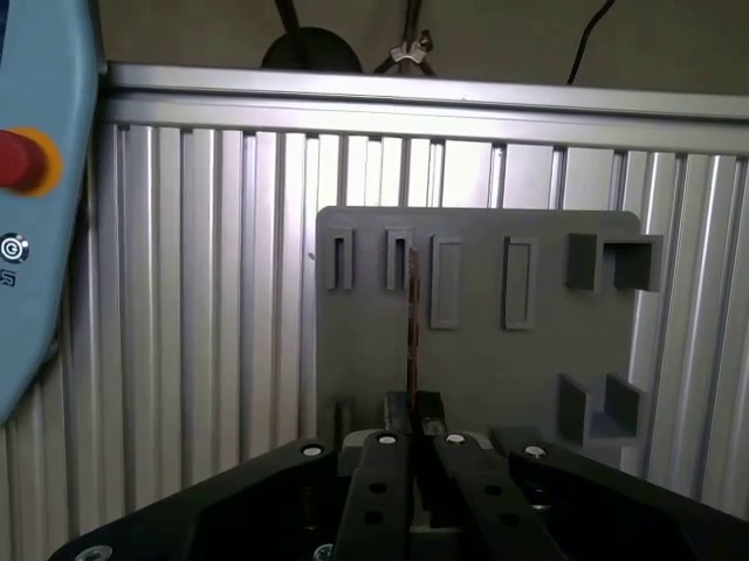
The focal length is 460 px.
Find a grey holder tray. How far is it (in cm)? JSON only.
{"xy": [527, 309], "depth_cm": 28.9}
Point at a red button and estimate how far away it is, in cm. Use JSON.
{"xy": [21, 157], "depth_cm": 23.4}
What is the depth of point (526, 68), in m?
1.039
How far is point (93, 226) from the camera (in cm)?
29.7
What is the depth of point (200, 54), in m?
1.046
